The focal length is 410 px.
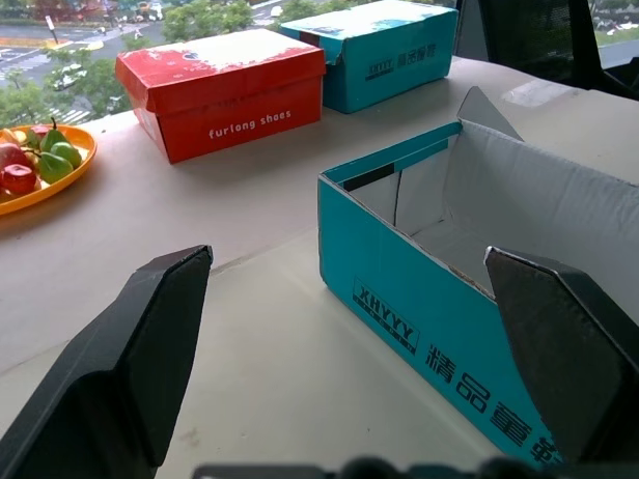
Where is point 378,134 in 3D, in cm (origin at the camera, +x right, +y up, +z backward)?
(6.8, 12.4, -48.4)

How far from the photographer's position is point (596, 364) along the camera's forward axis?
6.5 centimetres

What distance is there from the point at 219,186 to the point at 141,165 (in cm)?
10.9

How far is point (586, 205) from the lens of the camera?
244 millimetres

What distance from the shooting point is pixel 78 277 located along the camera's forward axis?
0.308 metres

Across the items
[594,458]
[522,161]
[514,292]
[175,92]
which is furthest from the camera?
[175,92]

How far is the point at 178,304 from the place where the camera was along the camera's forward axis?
8.0 cm

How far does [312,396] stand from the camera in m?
0.222

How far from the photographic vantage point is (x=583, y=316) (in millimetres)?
69

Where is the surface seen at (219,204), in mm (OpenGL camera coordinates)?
(-93, 32, -380)

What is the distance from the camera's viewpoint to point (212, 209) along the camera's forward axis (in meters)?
0.374

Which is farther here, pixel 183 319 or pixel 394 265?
pixel 394 265

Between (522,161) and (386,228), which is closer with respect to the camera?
(386,228)

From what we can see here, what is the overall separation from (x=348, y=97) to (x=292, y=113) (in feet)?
0.262

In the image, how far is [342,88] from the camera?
0.515 meters

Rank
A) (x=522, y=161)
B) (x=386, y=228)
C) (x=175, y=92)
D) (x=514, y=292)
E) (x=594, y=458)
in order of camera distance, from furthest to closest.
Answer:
(x=175, y=92) → (x=522, y=161) → (x=386, y=228) → (x=514, y=292) → (x=594, y=458)

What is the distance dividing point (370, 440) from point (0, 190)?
423mm

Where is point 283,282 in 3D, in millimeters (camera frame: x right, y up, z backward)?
(-26, -31, -293)

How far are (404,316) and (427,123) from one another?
0.348 m

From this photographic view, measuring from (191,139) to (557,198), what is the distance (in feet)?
1.155

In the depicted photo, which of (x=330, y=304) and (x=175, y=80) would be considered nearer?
(x=330, y=304)

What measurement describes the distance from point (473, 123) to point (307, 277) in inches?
6.27

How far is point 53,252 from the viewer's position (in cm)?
33.3
